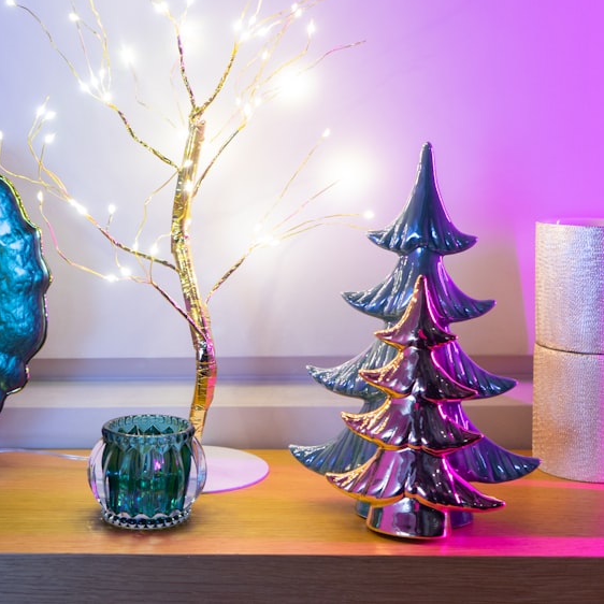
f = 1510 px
- need width of the green glass votive holder near (146, 471)
Report lengths in cm. Format: JSON
- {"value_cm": 8.2}
- Range to the green glass votive holder near (146, 471)? Report lengths in cm. Format: JSON
- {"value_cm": 108.6}
